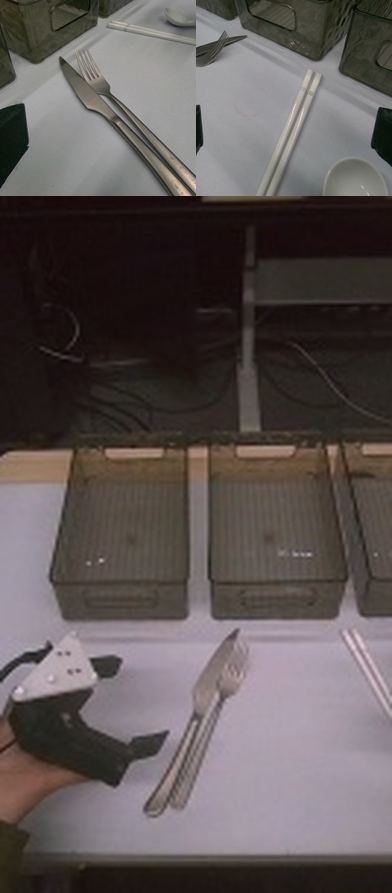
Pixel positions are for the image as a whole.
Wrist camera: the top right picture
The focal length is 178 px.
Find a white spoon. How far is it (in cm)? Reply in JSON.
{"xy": [354, 178], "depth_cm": 13.6}
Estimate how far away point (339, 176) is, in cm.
13.7
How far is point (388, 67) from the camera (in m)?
0.203
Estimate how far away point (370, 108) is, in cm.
17.9
